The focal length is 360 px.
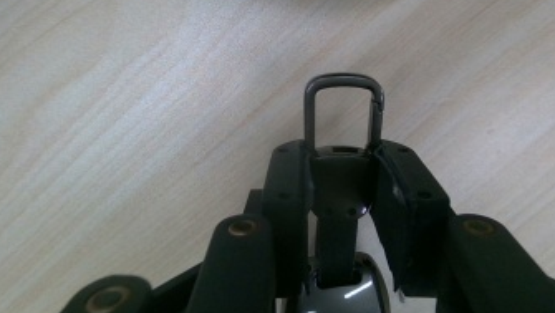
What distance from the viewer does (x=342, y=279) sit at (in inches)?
4.03

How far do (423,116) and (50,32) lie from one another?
13.8 centimetres

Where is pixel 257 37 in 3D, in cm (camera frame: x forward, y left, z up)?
(13.0, 0.7, 4.3)

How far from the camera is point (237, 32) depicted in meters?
0.13

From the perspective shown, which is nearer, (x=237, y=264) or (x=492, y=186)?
(x=237, y=264)

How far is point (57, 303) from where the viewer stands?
5.87 inches

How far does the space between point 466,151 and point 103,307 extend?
0.443 feet

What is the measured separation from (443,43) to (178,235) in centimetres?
12.7

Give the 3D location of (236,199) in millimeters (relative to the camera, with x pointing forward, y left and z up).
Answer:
(142, 16, -17)

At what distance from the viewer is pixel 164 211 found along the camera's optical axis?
0.14m

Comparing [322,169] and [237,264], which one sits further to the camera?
[322,169]

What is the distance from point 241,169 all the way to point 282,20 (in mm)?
57

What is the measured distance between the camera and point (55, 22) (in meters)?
0.13

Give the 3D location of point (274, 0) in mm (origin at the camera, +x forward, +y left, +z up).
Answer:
(127, 1, 56)

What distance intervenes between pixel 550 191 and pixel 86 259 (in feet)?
0.63

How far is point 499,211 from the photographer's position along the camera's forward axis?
146 mm

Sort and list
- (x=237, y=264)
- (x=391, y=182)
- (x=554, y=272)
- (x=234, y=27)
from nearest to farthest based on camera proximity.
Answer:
1. (x=237, y=264)
2. (x=391, y=182)
3. (x=234, y=27)
4. (x=554, y=272)

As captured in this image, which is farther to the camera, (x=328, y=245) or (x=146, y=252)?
(x=146, y=252)

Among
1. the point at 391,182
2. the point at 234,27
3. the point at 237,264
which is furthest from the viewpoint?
the point at 234,27

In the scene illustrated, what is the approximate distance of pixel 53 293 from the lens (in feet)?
0.49

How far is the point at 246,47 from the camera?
0.427 feet

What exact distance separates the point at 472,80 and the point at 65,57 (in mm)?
150

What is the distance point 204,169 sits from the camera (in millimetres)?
139
